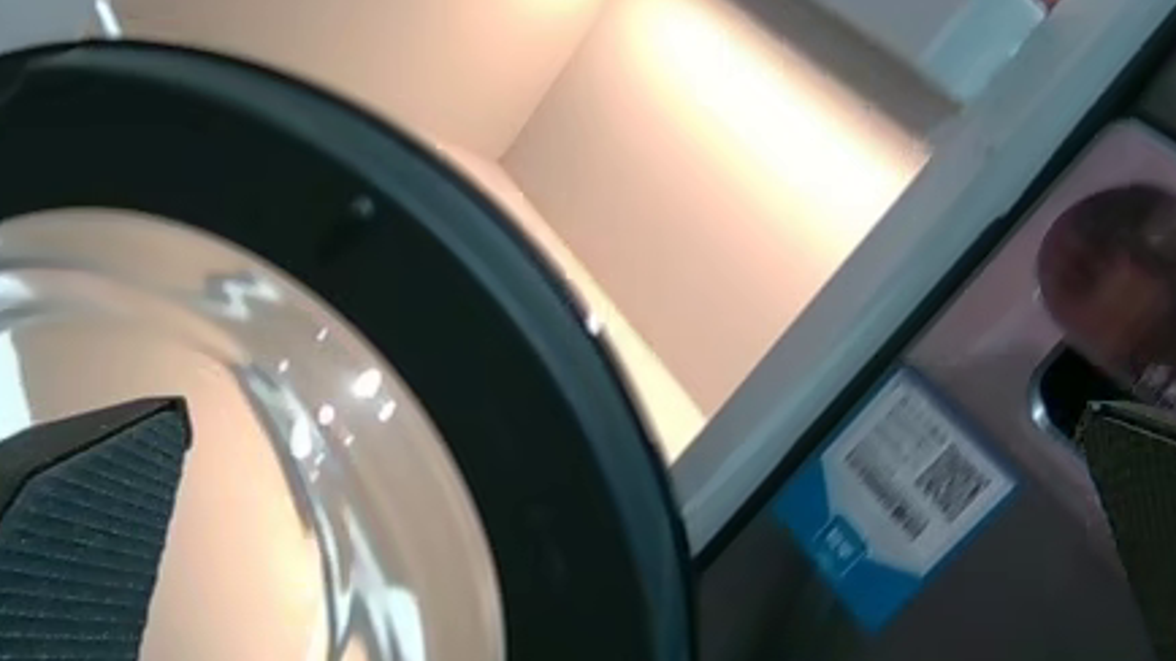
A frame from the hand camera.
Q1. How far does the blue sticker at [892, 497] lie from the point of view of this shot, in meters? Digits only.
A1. 0.369

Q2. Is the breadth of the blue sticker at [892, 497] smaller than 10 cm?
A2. yes

